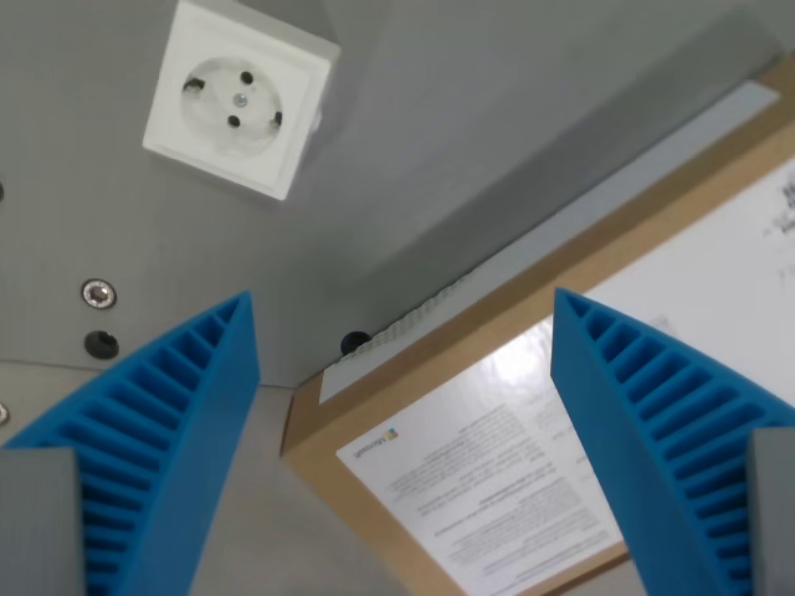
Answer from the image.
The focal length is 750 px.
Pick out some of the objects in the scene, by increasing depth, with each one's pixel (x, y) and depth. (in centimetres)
white power socket: [240, 91], 31.3 cm
brown cardboard box: [314, 432], 35.5 cm
metal screw: [97, 293], 38.9 cm

